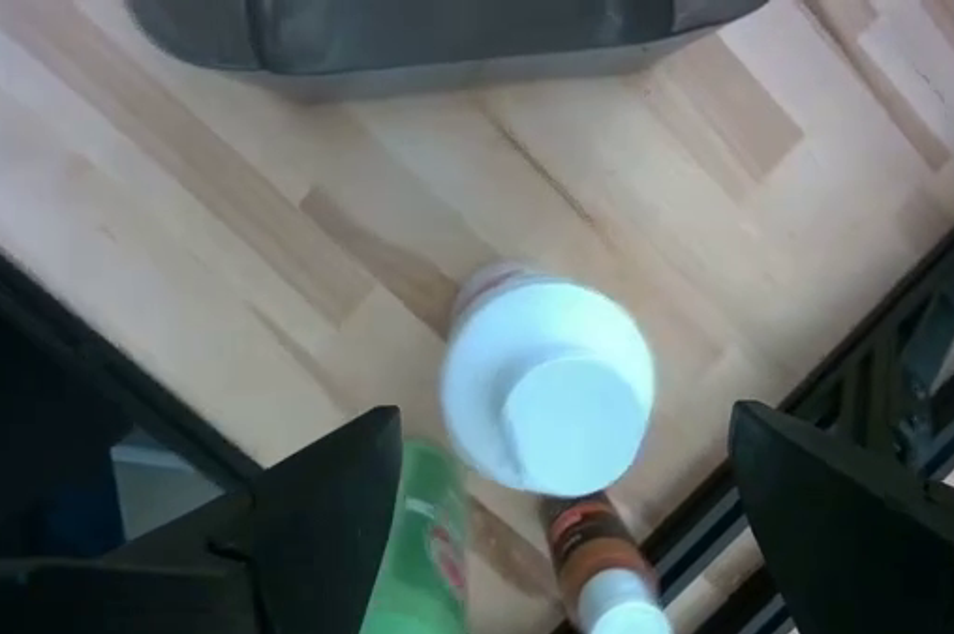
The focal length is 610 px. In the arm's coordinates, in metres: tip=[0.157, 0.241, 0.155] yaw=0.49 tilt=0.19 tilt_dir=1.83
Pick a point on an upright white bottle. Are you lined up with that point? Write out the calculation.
Upright white bottle: pixel (547, 387)
Going straight down, the gripper lands at: (579, 435)
Offset right in the image ≈ -0.006 m
Offset up in the image ≈ 0.009 m
Image right, in the arm's axes = (cos(yaw), sin(yaw)) = (cos(0.49), sin(0.49)) = (0.882, 0.471)
Image up, in the arm's axes = (-sin(yaw), cos(yaw)) = (-0.471, 0.882)
Move = offset right × image right + offset up × image up = -0.006 × (0.882, 0.471) + 0.009 × (-0.471, 0.882) = (-0.010, 0.005) m
New position = tip + move = (0.157, 0.241) + (-0.010, 0.005) = (0.147, 0.246) m
Distance to move = √((-0.010)² + 0.005²) = 0.011 m
Lined up (within 0.02 m)? 0.011 < 0.02, so yes
